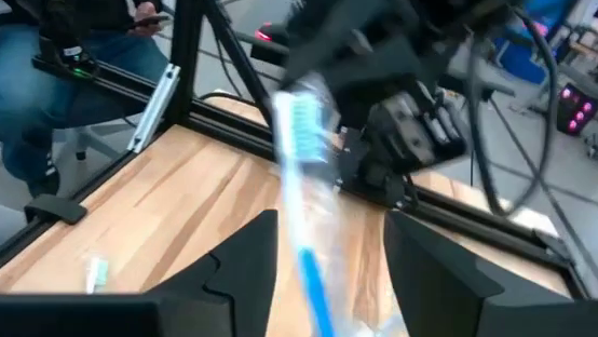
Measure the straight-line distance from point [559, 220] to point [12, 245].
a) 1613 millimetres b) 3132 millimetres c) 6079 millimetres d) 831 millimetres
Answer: b
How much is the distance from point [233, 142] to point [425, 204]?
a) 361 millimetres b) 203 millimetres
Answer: a
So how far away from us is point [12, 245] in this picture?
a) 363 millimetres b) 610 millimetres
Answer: a
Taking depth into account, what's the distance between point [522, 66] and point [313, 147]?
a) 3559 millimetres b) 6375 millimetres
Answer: b
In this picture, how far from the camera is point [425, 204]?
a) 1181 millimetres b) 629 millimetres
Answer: b
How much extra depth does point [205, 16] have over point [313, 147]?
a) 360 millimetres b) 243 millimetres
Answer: a
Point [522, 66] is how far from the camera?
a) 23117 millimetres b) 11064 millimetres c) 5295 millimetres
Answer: c
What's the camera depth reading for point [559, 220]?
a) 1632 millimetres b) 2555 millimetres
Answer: b
